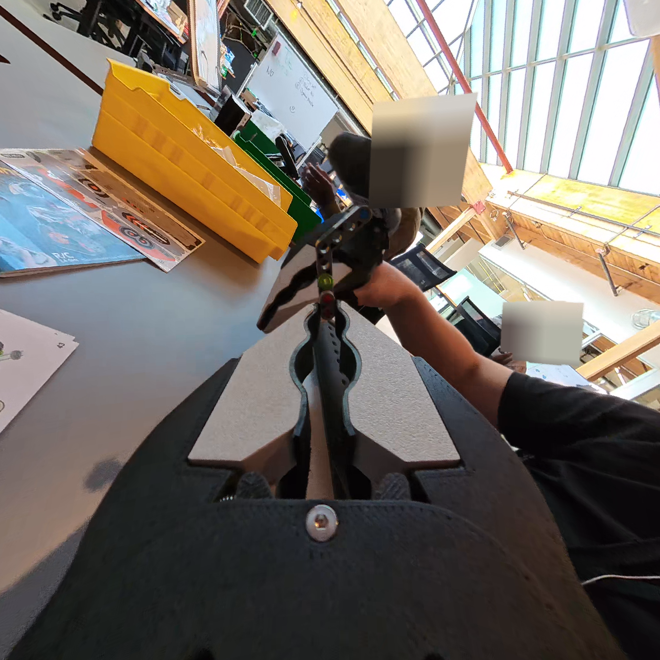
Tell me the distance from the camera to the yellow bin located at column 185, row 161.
15.1 inches

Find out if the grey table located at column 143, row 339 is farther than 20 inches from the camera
no

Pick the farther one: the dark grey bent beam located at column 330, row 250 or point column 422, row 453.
the dark grey bent beam located at column 330, row 250

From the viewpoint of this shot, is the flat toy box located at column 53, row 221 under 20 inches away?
yes

